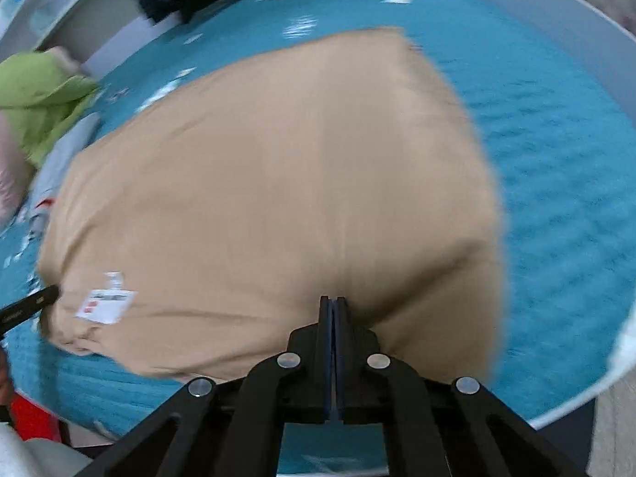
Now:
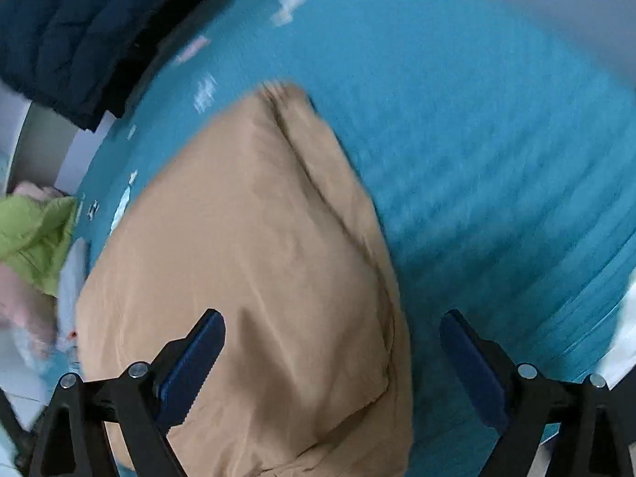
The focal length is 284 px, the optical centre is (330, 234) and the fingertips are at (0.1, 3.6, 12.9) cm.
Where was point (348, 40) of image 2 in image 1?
[463, 37]
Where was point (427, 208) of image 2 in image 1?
[518, 168]
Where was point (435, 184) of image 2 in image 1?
[521, 156]
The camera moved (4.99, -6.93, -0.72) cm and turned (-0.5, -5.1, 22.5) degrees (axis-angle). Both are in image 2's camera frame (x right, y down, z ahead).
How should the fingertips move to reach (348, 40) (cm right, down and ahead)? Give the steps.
Match in image 1: (463, 37)
Lens distortion: too large to triangulate
Depth by eye: about 21.5 cm
Right of the camera: about 1.7 cm
Down from the camera: about -17.8 cm
Offset = (right, down, depth) - fingertips = (1.7, -17.8, 21.5) - (0.1, 3.6, 12.9) = (1.6, -21.4, 8.6) cm
Between the fingers? no
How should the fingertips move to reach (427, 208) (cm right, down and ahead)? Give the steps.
Match in image 1: (518, 168)
Lens distortion: too large to triangulate
Depth by eye: about 13.8 cm
Right of the camera: about 4.9 cm
Down from the camera: about -1.3 cm
Offset = (right, down, depth) - fingertips = (4.9, -1.3, 13.8) - (0.1, 3.6, 12.9) = (4.8, -4.9, 0.9) cm
Between the fingers? no
